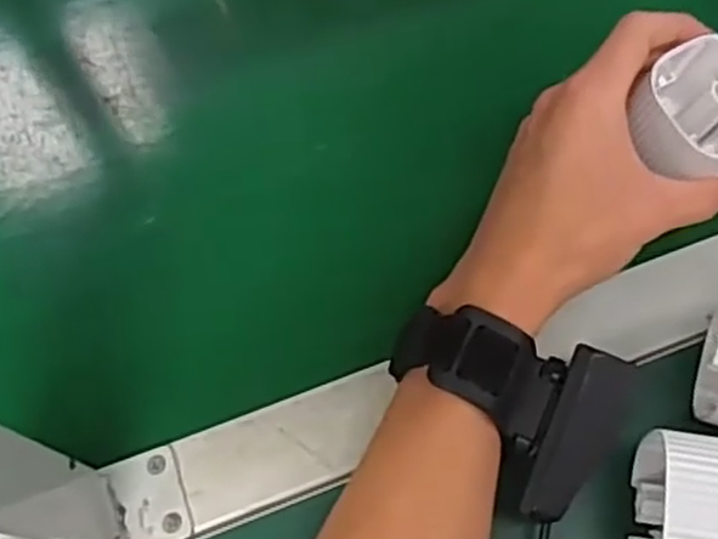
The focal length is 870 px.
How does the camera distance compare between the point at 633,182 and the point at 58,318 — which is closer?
the point at 633,182

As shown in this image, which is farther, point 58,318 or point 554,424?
point 58,318

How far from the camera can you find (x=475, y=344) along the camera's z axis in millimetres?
326

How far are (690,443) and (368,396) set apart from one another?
0.132 metres

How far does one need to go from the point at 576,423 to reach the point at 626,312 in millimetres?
89

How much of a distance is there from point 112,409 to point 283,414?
9.2cm

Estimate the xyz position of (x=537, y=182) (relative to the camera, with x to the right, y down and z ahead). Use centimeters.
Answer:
(7.2, -3.5, 34.8)

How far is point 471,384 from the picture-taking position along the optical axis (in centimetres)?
32.3

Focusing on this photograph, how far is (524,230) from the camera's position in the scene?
34.5 cm

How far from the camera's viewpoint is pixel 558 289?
34.5cm

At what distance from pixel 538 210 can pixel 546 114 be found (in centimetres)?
4.3

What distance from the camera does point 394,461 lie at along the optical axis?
0.319 metres

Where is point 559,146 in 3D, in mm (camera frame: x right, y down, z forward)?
(80, -49, 344)

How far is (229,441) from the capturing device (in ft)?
1.245

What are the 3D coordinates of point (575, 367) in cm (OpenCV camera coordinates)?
(8.5, 3.8, 33.9)

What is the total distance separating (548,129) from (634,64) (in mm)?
45

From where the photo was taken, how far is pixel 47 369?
0.406 meters

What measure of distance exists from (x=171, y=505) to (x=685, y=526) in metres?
0.203

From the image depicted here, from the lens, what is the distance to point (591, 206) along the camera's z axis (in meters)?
0.346

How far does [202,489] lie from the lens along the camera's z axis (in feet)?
1.225
